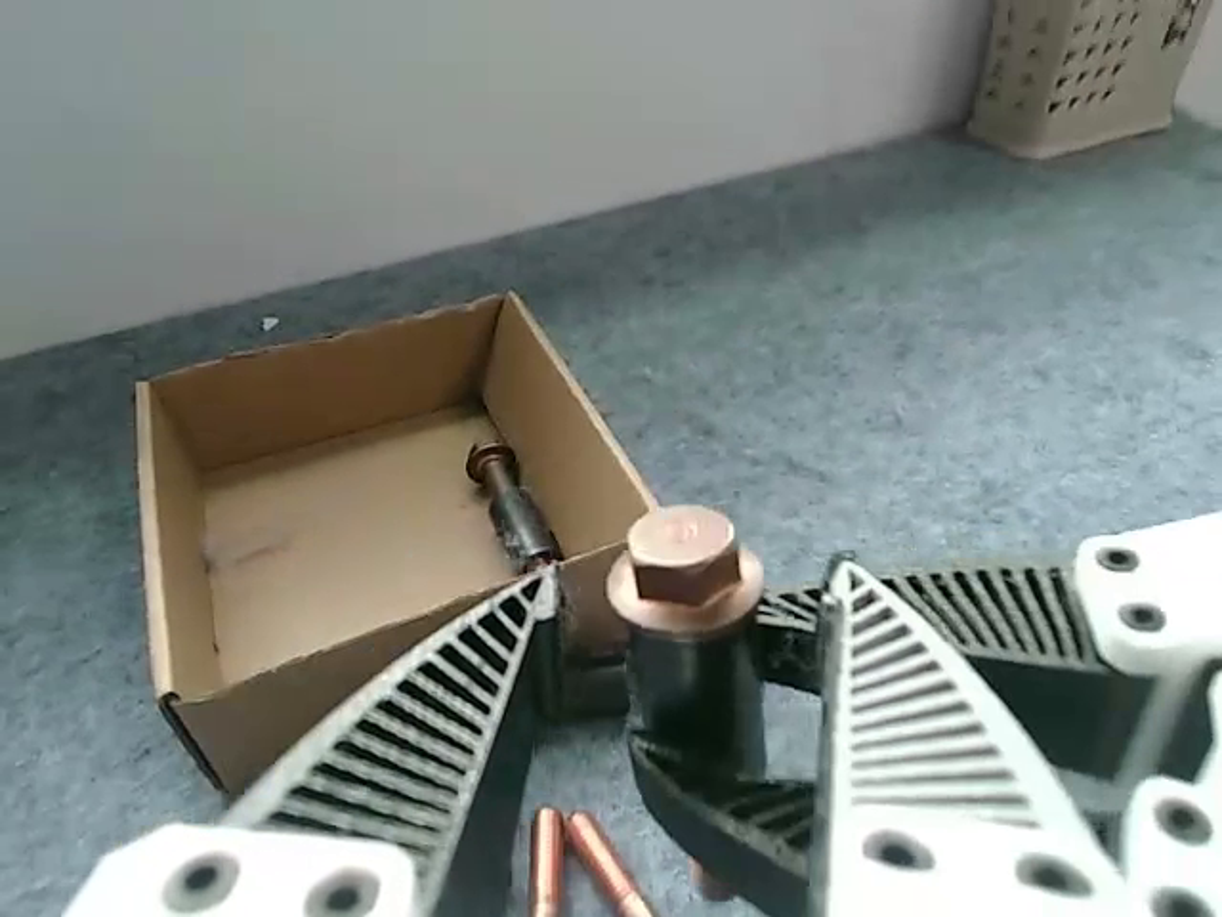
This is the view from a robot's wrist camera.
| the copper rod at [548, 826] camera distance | 24.4 cm. |
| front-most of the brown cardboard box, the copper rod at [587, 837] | The copper rod. |
